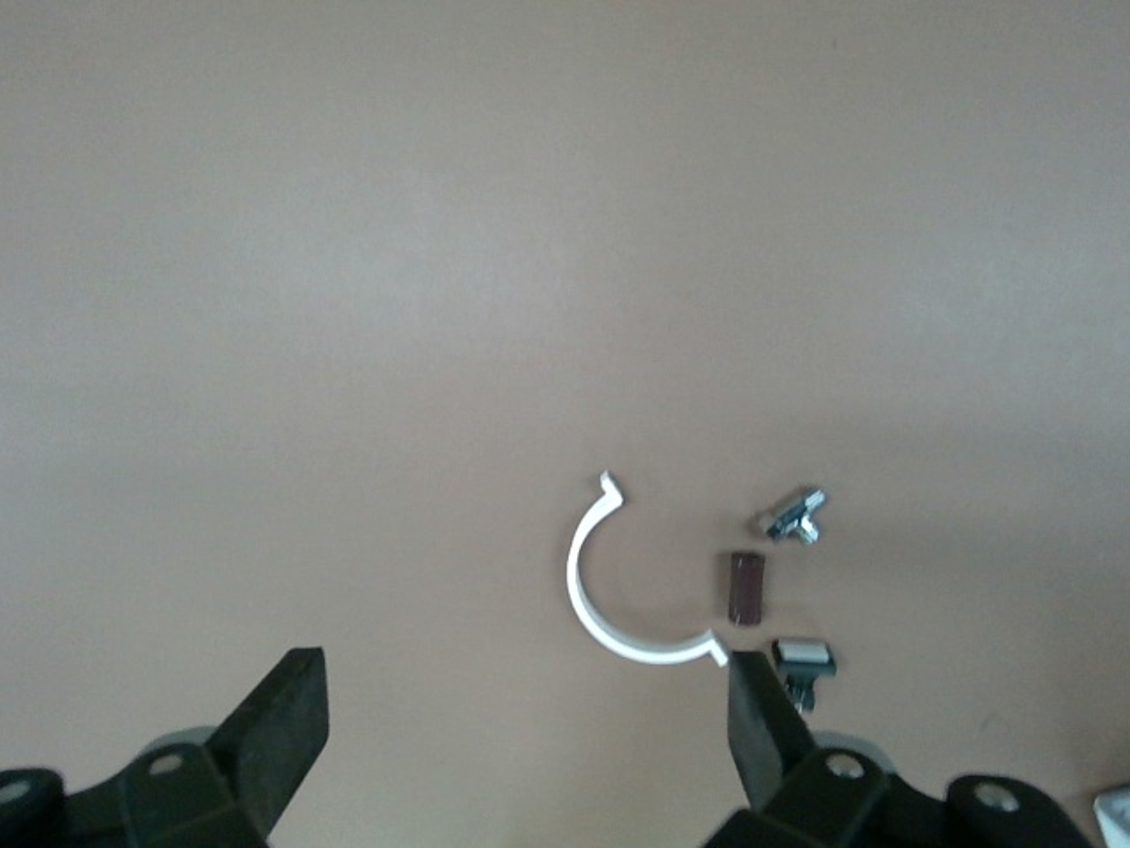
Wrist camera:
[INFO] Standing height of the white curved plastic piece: 2.4 centimetres
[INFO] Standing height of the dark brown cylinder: 2.6 centimetres
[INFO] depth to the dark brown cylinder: 59.6 centimetres
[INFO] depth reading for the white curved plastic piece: 62.1 centimetres
